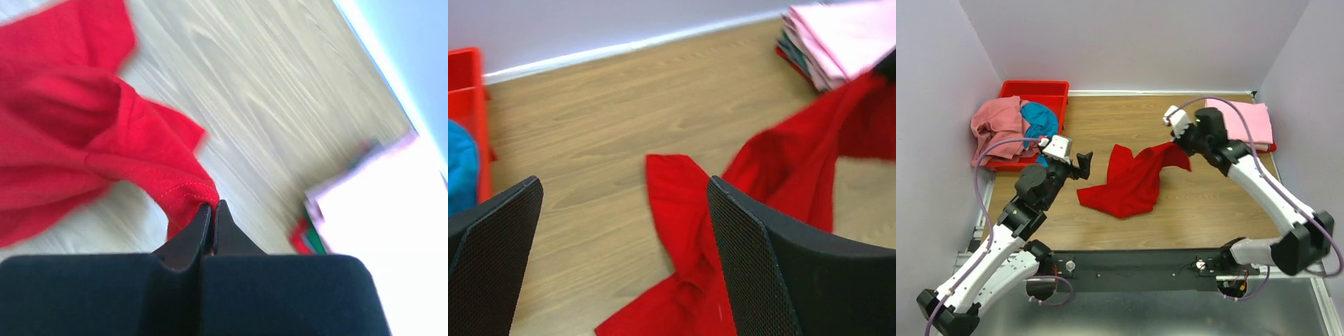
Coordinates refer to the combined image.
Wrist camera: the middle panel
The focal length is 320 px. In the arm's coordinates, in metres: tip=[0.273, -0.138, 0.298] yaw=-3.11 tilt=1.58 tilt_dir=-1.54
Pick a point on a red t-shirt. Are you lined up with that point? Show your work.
Red t-shirt: at (699, 221)
Going straight down, the gripper lands at: (630, 320)
Offset right in the image ≈ 0.095 m
Offset up in the image ≈ 0.120 m
Image right, in the arm's axes = (cos(yaw), sin(yaw)) = (cos(-3.11), sin(-3.11)) = (-1.000, -0.032)
Image up, in the arm's axes = (-sin(yaw), cos(yaw)) = (0.032, -1.000)
Move = offset right · image right + offset up · image up = 0.095 · (-1.000, -0.032) + 0.120 · (0.032, -1.000) = (-0.091, -0.123) m
New position = tip + move = (0.273, -0.138) + (-0.091, -0.123) = (0.182, -0.261) m
Length of the move = √((-0.091)² + (-0.123)²) = 0.153 m
Lined up (within 0.02 m)? 0.153 ≥ 0.02, so no
